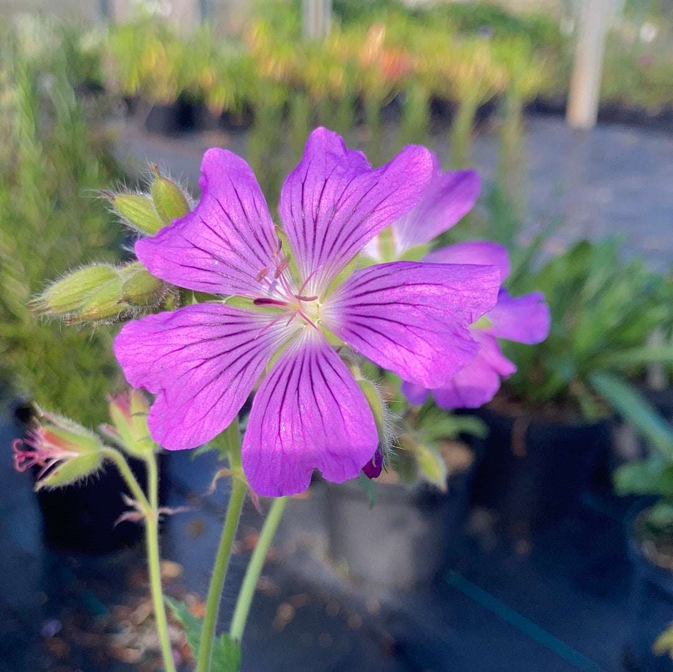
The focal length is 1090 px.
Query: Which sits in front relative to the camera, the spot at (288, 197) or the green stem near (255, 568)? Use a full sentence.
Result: Of the spot at (288, 197) and the green stem near (255, 568), nearest the camera position is the spot at (288, 197).
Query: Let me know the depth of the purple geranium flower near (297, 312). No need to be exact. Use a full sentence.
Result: The depth of the purple geranium flower near (297, 312) is 12 centimetres.
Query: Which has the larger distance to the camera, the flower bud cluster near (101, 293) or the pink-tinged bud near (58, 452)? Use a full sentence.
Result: Between the flower bud cluster near (101, 293) and the pink-tinged bud near (58, 452), the greater distance from the camera belongs to the pink-tinged bud.
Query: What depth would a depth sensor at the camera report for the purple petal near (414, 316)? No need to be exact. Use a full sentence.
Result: The range from the camera to the purple petal near (414, 316) is 11 centimetres.
